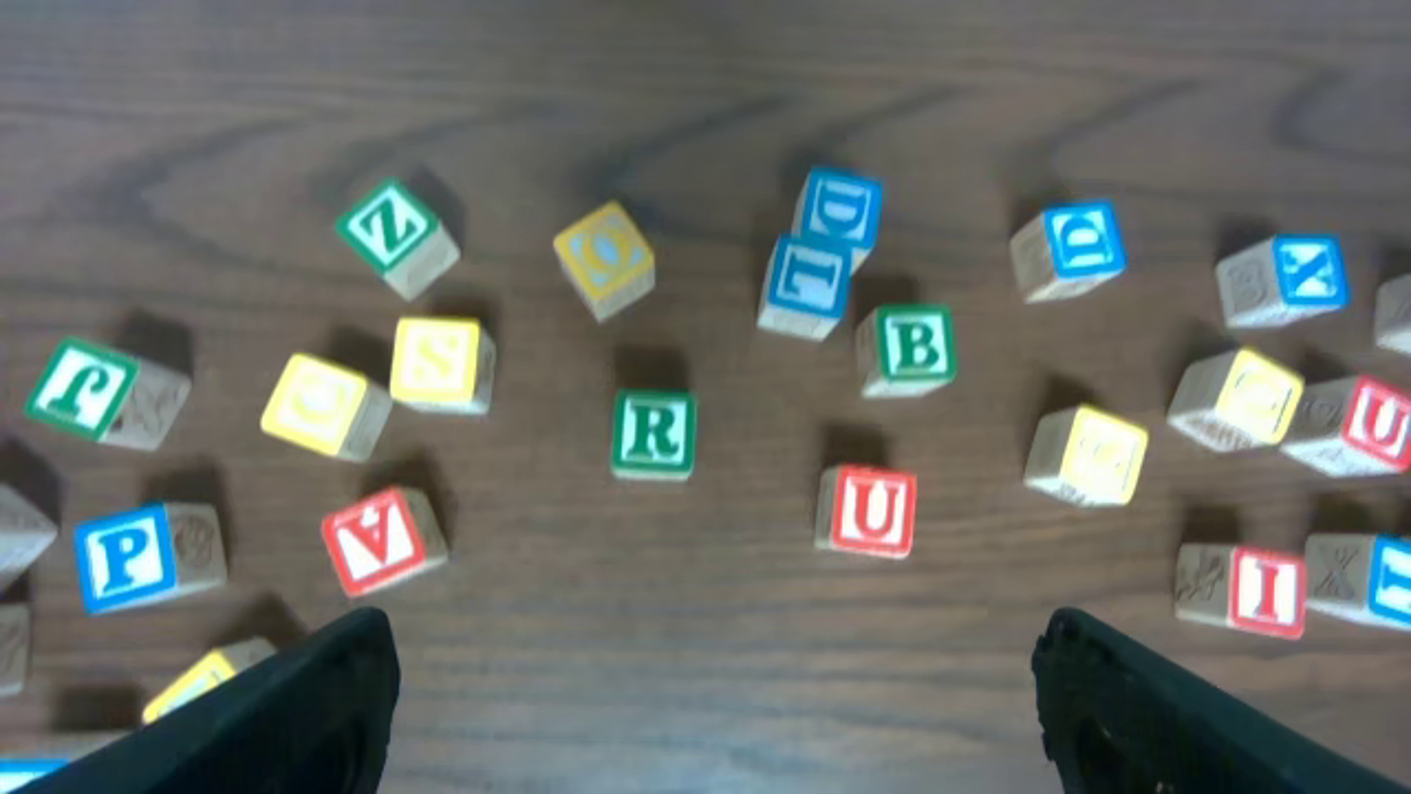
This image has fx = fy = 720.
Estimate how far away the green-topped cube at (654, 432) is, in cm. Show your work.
Physical size ≈ 3.2 cm
Edges: (651, 480), (657, 392)
Apparent size = √((657 − 651)² + (480 − 392)²) = 88 px
Depth = focal length × physical size ÷ apparent size = 720 × 3.2 ÷ 88 = 26.2 cm
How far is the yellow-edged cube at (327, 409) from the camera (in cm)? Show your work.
Physical size ≈ 3.0 cm
Edges: (313, 448), (343, 368)
Apparent size = √((343 − 313)² + (448 − 368)²) = 85 px
Depth = focal length × physical size ÷ apparent size = 720 × 3.0 ÷ 85 = 25.4 cm
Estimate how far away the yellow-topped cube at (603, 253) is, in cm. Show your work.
Physical size ≈ 3.7 cm
Edges: (582, 221), (634, 300)
Apparent size = √((634 − 582)² + (300 − 221)²) = 95 px
Depth = focal length × physical size ÷ apparent size = 720 × 3.7 ÷ 95 = 28.0 cm
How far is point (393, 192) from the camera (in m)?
0.27
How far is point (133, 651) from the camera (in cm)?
26.5
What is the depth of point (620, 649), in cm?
27.8
